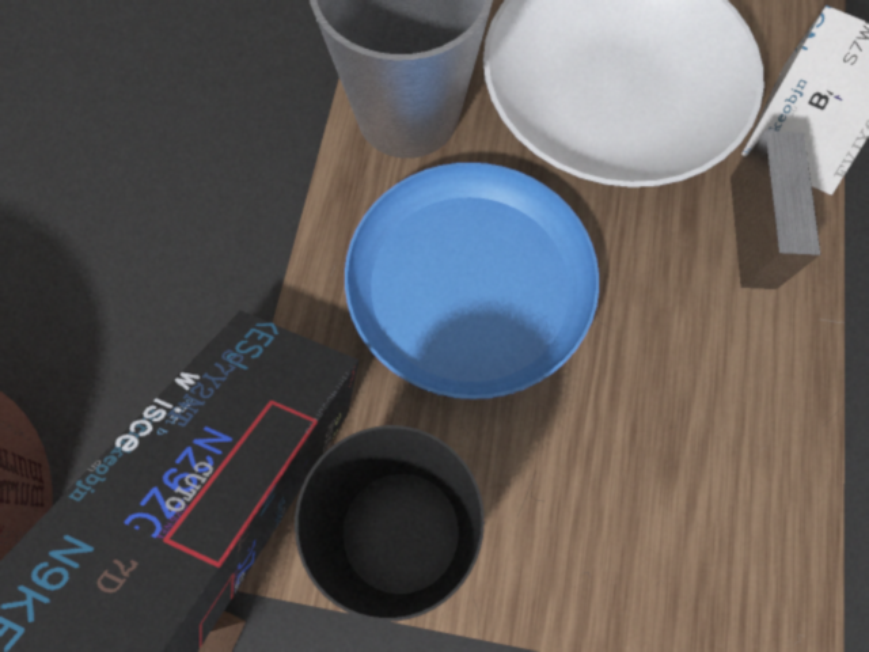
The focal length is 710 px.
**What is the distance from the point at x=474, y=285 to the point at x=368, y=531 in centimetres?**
13.7 cm.

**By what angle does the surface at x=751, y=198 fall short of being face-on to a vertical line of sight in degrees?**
90 degrees.

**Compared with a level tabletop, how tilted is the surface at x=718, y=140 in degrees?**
48 degrees.

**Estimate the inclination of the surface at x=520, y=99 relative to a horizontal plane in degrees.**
34 degrees.

